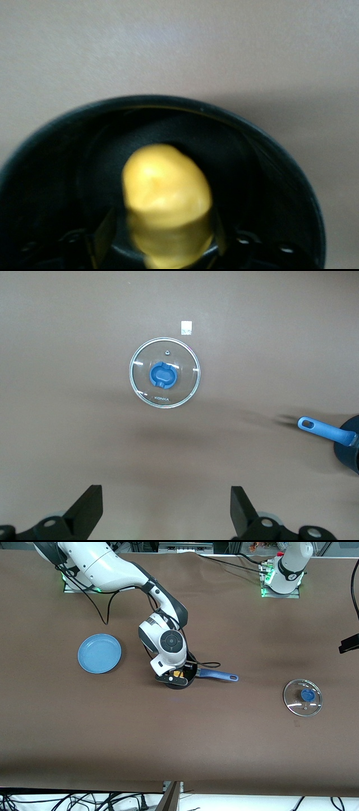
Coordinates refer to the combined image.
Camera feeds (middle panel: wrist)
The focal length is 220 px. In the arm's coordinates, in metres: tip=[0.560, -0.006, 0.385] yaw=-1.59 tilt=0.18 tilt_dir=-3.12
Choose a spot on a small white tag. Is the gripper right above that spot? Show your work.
Small white tag: at (186, 327)
Where the gripper would land: (175, 391)
Offset right in the image ≈ 0.030 m
Offset up in the image ≈ 0.151 m
Image right, in the arm's axes = (cos(yaw), sin(yaw)) = (cos(-1.59), sin(-1.59)) = (-0.019, -1.000)
Image up, in the arm's axes = (-sin(yaw), cos(yaw)) = (1.000, -0.019)
Move = offset right × image right + offset up × image up = 0.030 × (-0.019, -1.000) + 0.151 × (1.000, -0.019) = (0.150, -0.033) m
New position = tip + move = (0.560, -0.006) + (0.150, -0.033) = (0.710, -0.039) m
Distance to move = √(0.150² + (-0.033)²) = 0.154 m
Lined up (within 0.02 m)? 0.154 ≥ 0.02, so no
